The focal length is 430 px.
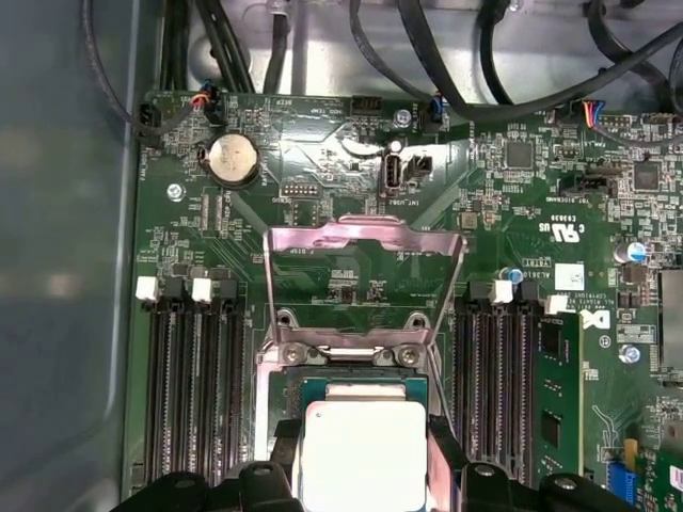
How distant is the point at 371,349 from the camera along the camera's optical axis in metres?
0.17

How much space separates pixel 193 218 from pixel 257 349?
2.38 inches

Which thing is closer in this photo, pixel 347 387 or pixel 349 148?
pixel 347 387

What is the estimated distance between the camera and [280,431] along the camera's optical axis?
5.46 inches

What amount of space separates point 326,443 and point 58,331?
3.69 inches

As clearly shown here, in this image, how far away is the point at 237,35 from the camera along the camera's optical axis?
0.20 m

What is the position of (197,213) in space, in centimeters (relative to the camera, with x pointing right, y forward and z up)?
(-5.9, 17.6, 1.9)

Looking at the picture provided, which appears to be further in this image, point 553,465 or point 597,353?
point 597,353

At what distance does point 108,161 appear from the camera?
15.8 cm

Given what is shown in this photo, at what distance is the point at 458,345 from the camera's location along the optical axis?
176 mm

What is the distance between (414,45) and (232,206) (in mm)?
93

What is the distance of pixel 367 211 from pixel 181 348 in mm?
94

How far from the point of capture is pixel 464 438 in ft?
0.56

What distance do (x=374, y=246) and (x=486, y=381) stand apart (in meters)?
0.07

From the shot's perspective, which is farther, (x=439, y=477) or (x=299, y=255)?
(x=299, y=255)

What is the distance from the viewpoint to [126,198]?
0.560ft

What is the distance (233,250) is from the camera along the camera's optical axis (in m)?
0.18

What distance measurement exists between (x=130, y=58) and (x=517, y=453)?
0.742ft

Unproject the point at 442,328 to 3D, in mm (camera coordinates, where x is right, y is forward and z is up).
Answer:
(43, 177, -28)

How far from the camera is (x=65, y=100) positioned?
0.430 feet

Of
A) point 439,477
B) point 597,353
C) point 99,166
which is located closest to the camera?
point 439,477

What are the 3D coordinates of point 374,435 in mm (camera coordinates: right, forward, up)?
(12, 146, -61)

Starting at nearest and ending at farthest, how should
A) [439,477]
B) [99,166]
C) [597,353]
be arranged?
[439,477] < [99,166] < [597,353]
